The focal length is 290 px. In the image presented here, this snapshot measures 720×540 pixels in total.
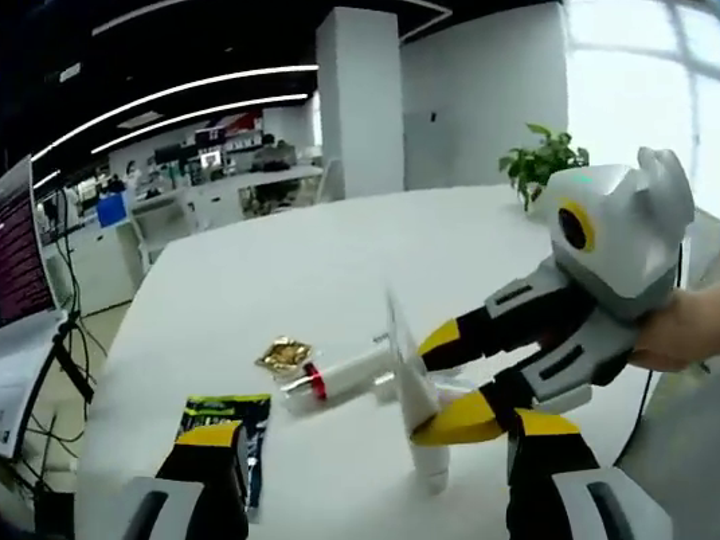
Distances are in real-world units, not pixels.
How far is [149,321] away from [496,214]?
106.2 centimetres

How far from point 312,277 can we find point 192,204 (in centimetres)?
195.4

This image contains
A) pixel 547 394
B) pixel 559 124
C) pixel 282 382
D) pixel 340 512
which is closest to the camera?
pixel 547 394

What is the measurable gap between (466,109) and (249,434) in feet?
10.98

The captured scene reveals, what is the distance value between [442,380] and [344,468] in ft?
0.48

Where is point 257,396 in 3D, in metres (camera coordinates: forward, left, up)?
(0.305, 0.126, -0.151)

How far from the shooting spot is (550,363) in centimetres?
11.4

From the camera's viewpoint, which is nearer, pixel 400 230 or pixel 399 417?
pixel 399 417

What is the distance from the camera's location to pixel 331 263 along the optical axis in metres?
0.62

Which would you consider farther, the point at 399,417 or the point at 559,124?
the point at 559,124

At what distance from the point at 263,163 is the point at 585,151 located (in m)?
3.07

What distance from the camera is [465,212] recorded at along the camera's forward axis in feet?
3.09

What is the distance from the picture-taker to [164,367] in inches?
13.79

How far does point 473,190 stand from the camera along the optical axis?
4.320 ft

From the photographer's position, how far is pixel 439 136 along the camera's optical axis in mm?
3113

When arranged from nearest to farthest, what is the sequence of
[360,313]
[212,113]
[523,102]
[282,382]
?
1. [282,382]
2. [360,313]
3. [523,102]
4. [212,113]

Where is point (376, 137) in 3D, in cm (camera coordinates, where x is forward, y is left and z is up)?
(279.6, -16.5, 140.2)

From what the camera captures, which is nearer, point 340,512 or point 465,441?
point 465,441

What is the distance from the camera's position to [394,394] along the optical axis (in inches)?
11.84

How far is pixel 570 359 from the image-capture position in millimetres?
109

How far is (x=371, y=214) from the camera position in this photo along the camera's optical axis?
96.3cm

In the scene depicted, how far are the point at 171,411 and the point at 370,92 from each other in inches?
120.41

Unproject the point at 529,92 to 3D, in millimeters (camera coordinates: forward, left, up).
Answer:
(1923, -1539, 1691)
